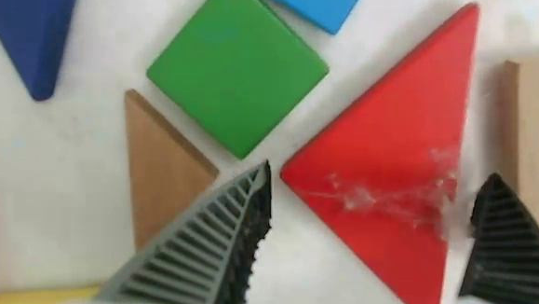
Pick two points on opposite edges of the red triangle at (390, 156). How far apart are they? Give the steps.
Real span ≈ 4.3 cm
Endpoints: (306, 145), (457, 166)
Span in pixels = sqrt((457 - 306)^2 + (166 - 145)^2) = 152 px
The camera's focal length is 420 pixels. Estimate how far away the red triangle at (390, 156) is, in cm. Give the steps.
Depth = focal length * real span / span in pixels = 420 * 4.3 / 152 = 11.9 cm
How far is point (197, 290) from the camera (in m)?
0.081
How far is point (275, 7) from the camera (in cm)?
11.4
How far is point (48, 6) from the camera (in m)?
0.110
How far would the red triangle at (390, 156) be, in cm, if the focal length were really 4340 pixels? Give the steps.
Depth = focal length * real span / span in pixels = 4340 * 4.3 / 152 = 122.8 cm
